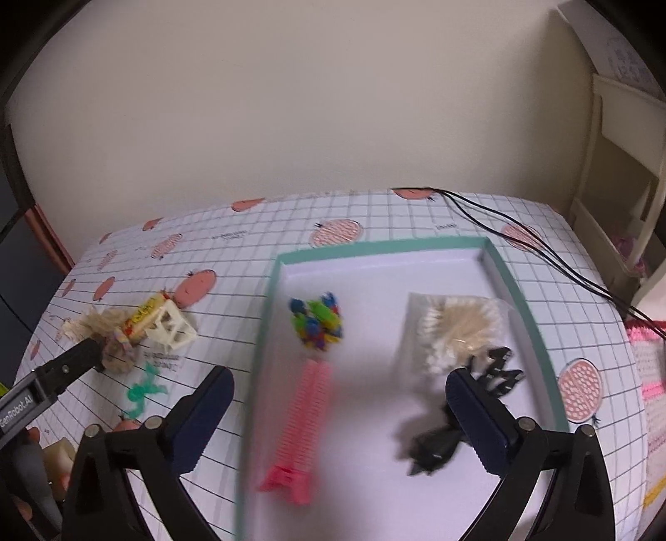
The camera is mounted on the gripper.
Which is at a greater distance from the camera, the spot at (337, 172) or the spot at (405, 212)?
Answer:
I think the spot at (337, 172).
Please report the distance between the lens and the spot at (334, 265).
Answer:
270 mm.
i need the depth for the spot at (493, 262)
Answer:
The spot at (493, 262) sits about 230 mm away.
What depth does the camera see the spot at (347, 122) at?
Answer:
It's roughly 351 mm from the lens.
